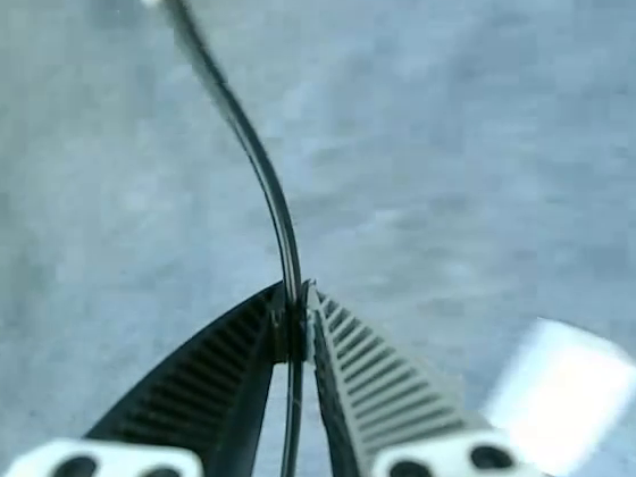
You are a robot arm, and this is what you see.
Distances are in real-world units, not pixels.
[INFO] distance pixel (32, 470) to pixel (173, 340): 109 mm
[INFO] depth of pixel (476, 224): 158 mm
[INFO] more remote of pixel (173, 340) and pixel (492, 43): pixel (173, 340)
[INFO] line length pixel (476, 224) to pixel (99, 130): 113 mm
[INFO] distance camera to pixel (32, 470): 70 mm
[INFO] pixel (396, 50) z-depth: 132 mm
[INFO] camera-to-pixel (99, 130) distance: 143 mm
